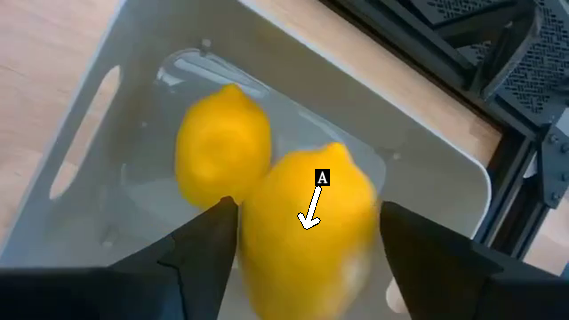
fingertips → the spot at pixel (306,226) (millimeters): 16
